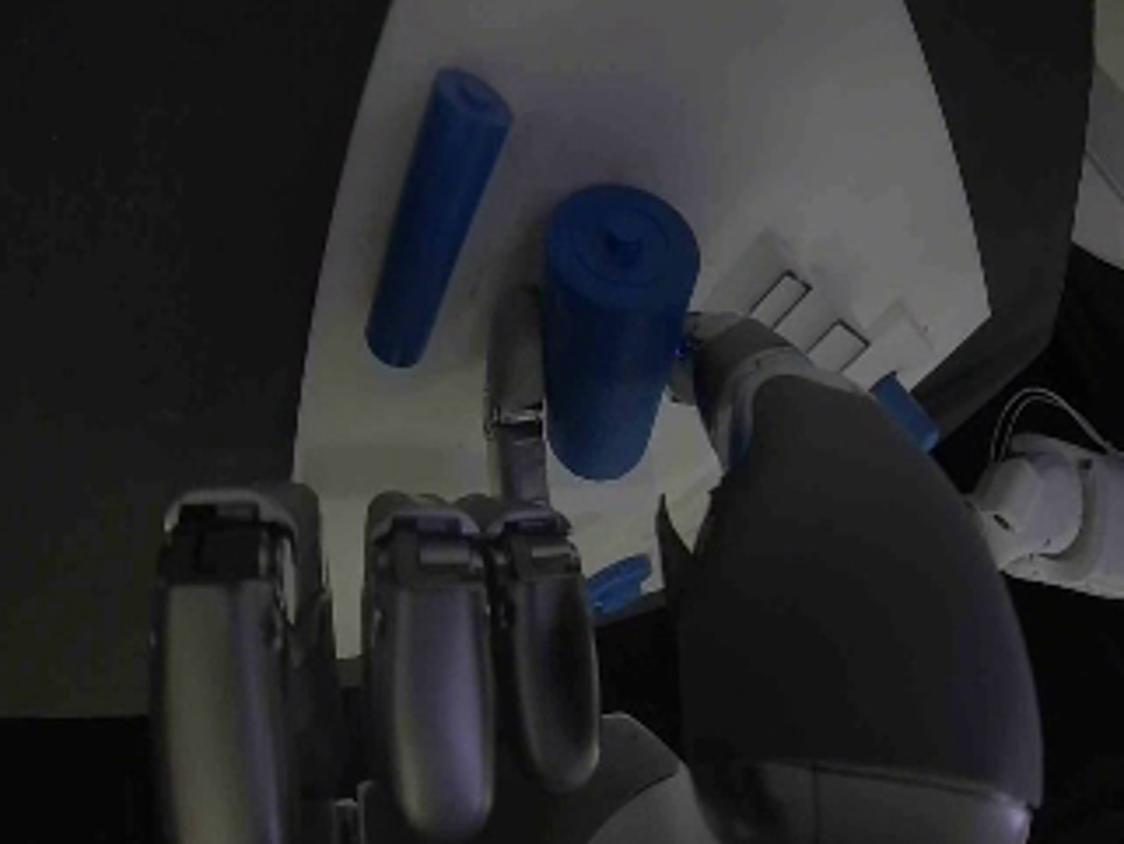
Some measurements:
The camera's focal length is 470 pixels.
How big is the slimmer blue bar along its longest side? Roughly is fine. Use a full sentence.
Answer: From one end to the other, the slimmer blue bar is roughly 5 cm.
